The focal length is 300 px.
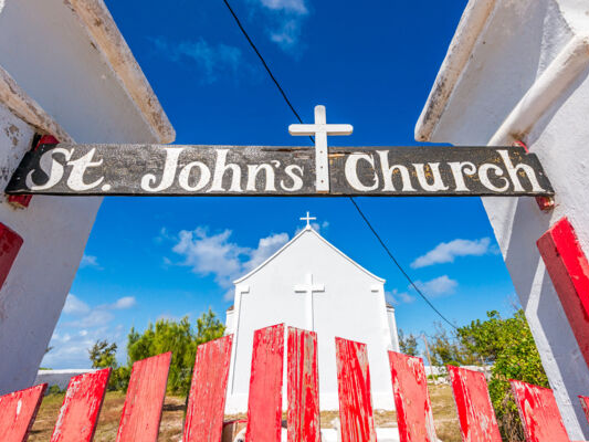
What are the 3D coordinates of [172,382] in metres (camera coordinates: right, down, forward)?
(-3.22, 4.31, 7.98)

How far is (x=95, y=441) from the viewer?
5073 mm

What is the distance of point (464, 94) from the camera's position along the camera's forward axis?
244cm

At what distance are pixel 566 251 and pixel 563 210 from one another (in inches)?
10.1

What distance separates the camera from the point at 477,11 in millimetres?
1982

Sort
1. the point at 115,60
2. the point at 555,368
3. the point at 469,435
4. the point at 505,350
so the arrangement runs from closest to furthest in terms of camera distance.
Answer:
1. the point at 469,435
2. the point at 555,368
3. the point at 115,60
4. the point at 505,350

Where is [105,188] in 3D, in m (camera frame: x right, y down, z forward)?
(-1.03, -0.18, 1.66)

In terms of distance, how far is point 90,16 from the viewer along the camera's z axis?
2174 millimetres

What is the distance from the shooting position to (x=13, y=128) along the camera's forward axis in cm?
165

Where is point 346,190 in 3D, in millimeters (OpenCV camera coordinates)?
(299, -174, 1678)

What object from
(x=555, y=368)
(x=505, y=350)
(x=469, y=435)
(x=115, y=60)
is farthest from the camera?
(x=505, y=350)

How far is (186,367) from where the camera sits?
805 centimetres

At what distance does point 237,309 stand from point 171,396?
3.36 m

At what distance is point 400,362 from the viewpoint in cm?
105

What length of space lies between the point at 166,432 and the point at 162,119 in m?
6.05

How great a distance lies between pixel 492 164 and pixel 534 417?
131 centimetres

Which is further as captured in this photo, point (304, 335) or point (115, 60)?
point (115, 60)

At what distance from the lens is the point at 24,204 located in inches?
66.6

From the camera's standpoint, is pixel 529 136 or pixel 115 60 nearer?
pixel 529 136

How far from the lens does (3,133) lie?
1.59 metres

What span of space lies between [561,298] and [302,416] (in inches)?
56.4

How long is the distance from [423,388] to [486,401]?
20 centimetres

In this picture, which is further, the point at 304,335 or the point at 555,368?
the point at 555,368
